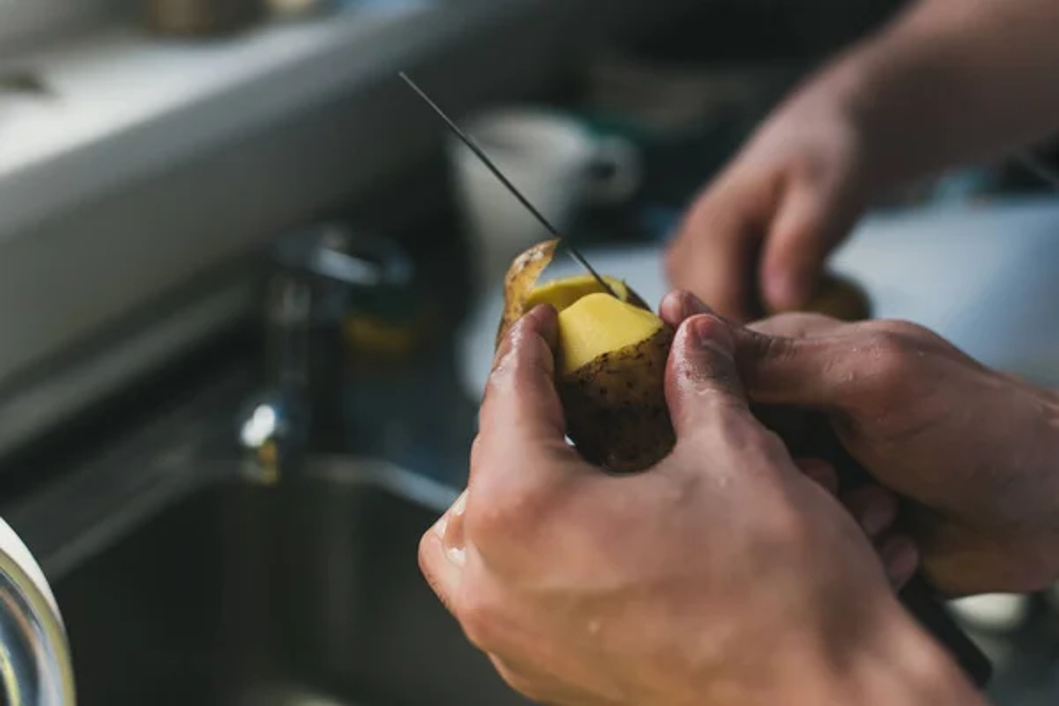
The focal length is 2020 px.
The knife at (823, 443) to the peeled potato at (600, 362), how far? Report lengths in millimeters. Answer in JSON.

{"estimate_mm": 92}

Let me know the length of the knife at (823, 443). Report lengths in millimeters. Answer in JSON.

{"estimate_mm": 262}

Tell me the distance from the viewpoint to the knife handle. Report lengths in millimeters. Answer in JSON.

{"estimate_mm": 627}

